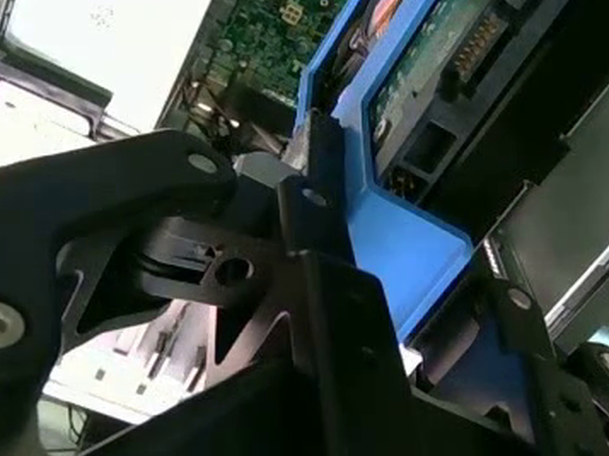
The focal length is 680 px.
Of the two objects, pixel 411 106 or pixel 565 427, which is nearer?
pixel 565 427

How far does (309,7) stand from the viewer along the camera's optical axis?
433mm

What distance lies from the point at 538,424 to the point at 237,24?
0.39m

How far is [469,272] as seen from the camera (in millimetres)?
131

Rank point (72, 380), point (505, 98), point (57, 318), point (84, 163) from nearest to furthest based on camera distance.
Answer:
point (57, 318)
point (84, 163)
point (505, 98)
point (72, 380)

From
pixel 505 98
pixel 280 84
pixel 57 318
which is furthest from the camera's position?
pixel 280 84

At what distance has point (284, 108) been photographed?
412 mm

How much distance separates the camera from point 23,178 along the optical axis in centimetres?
8.7

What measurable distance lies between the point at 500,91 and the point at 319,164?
0.04m

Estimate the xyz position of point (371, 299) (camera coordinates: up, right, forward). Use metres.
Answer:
(-0.010, 0.009, 0.093)

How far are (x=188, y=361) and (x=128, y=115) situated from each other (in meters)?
0.33

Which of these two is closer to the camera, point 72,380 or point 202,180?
point 202,180

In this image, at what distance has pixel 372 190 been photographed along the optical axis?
12.2cm

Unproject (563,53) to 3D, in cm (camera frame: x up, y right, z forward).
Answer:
(2.9, 4.4, 11.2)

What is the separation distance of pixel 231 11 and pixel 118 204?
1.228 ft

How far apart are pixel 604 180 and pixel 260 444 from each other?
0.37 metres

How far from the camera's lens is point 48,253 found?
0.08 meters

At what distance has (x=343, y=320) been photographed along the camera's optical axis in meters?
0.09

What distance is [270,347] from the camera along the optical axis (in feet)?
0.31

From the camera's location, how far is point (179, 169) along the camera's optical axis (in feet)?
0.34

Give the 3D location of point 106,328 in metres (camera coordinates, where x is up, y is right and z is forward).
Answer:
(-0.015, -0.029, 0.101)

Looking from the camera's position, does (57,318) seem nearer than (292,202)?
Yes
